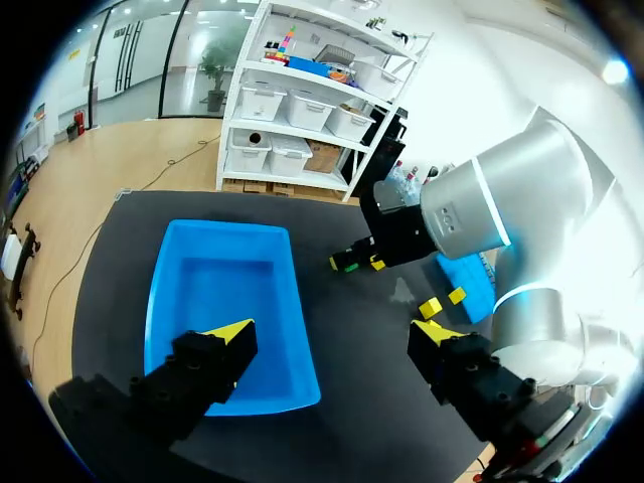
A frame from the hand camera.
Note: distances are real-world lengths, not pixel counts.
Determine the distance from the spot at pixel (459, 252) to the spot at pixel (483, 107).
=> 3082 mm
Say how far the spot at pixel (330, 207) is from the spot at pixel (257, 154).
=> 1115 mm
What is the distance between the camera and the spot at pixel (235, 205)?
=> 382 mm
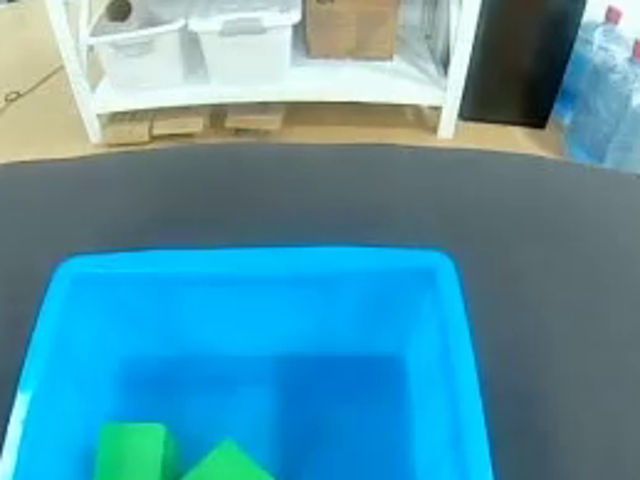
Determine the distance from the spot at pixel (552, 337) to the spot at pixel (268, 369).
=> 158 mm
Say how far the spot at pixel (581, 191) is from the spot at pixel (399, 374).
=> 216 mm
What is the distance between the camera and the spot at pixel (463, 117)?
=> 1611 mm
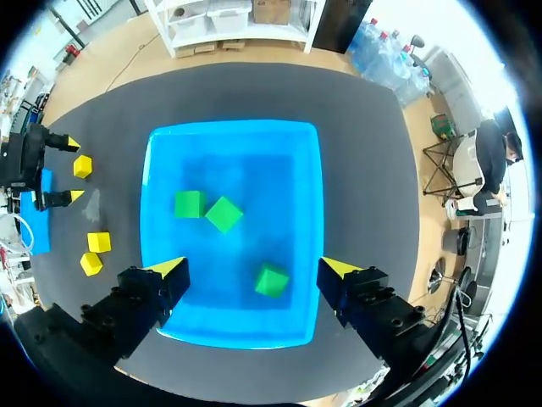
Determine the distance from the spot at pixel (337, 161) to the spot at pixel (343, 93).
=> 131 mm
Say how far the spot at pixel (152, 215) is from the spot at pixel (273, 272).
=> 139 mm
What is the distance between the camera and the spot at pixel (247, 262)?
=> 210 mm
